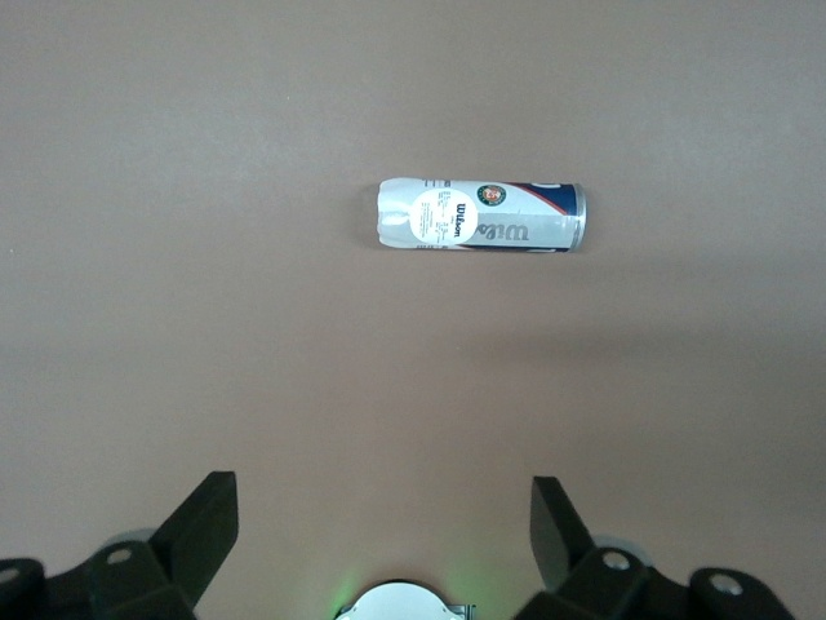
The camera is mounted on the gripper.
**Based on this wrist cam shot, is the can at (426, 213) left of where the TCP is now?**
nope

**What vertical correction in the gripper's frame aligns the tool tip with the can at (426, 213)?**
Move the gripper 13.5 centimeters up.

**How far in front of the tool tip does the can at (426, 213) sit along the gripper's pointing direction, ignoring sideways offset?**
36.4 centimeters from the fingertips.

